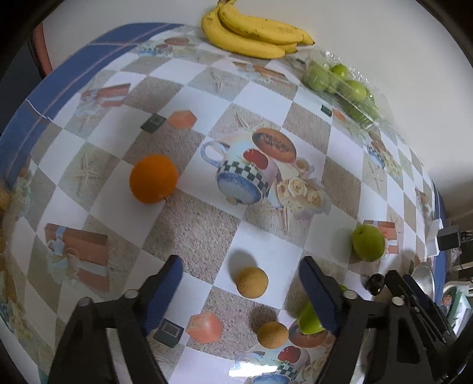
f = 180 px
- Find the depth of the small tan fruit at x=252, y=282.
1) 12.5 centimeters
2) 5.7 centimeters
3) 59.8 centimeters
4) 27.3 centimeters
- 1)
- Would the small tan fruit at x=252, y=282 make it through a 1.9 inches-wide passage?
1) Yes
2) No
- 1)
